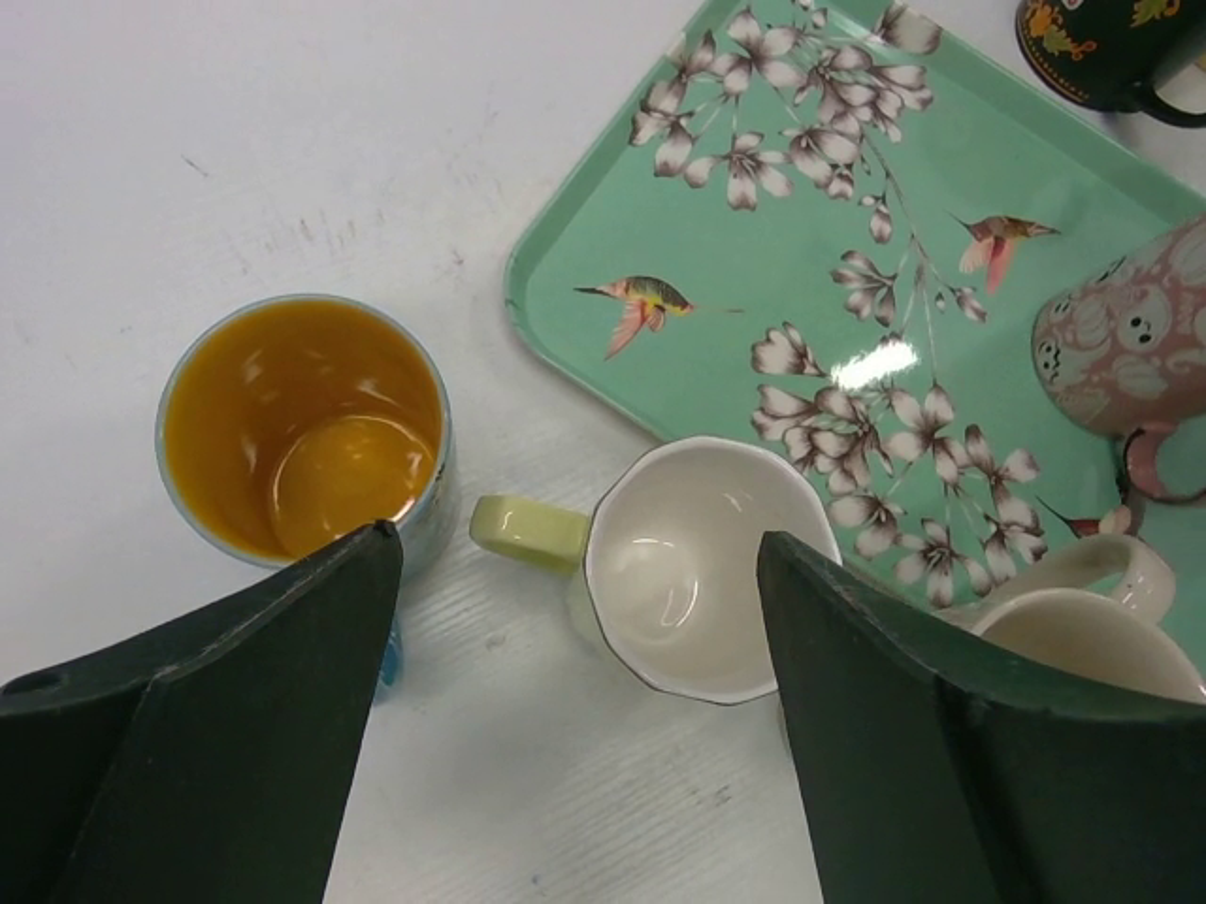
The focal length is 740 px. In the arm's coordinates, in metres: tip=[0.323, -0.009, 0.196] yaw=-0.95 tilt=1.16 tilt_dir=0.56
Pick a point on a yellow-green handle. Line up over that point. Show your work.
Yellow-green handle: at (521, 528)
Where the gripper would land: (527, 610)
Gap right in the image ~ -0.007 m
Gap up in the image ~ 0.019 m
Image right, in the arm's axes = (cos(yaw), sin(yaw)) = (cos(-0.95), sin(-0.95)) = (0.582, -0.813)
Image up, in the arm's axes = (-sin(yaw), cos(yaw)) = (0.813, 0.582)
Move = gap right * image right + gap up * image up = -0.007 * (0.582, -0.813) + 0.019 * (0.813, 0.582) = (0.011, 0.017) m
New position = tip + move = (0.323, -0.009) + (0.011, 0.017) = (0.334, 0.008) m
Length of the move = sqrt(0.011**2 + 0.017**2) = 0.02025 m
Lined up to begin with (within 0.02 m)? 0.02025 >= 0.02, so no
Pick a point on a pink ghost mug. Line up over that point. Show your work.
Pink ghost mug: at (1120, 339)
Where the gripper would land: (527, 610)
Gap right in the image ~ 0.270 m
Gap up in the image ~ 0.128 m
Image right, in the arm's axes = (cos(yaw), sin(yaw)) = (cos(-0.95), sin(-0.95)) = (0.582, -0.813)
Image up, in the arm's axes = (-sin(yaw), cos(yaw)) = (0.813, 0.582)
Move = gap right * image right + gap up * image up = 0.270 * (0.582, -0.813) + 0.128 * (0.813, 0.582) = (0.261, -0.145) m
New position = tip + move = (0.323, -0.009) + (0.261, -0.145) = (0.584, -0.154) m
Length of the move = sqrt(0.261**2 + (-0.145)**2) = 0.299 m
Lined up to begin with (within 0.02 m)? 0.299 >= 0.02, so no
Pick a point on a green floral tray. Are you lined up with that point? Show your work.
Green floral tray: at (805, 249)
Where the gripper would land: (527, 610)
Gap right in the image ~ 0.138 m
Gap up in the image ~ 0.190 m
Image right, in the arm's axes = (cos(yaw), sin(yaw)) = (cos(-0.95), sin(-0.95)) = (0.582, -0.813)
Image up, in the arm's axes = (-sin(yaw), cos(yaw)) = (0.813, 0.582)
Move = gap right * image right + gap up * image up = 0.138 * (0.582, -0.813) + 0.190 * (0.813, 0.582) = (0.235, -0.002) m
New position = tip + move = (0.323, -0.009) + (0.235, -0.002) = (0.558, -0.011) m
Length of the move = sqrt(0.235**2 + (-0.002)**2) = 0.235 m
Lined up (within 0.02 m)? 0.235 >= 0.02, so no
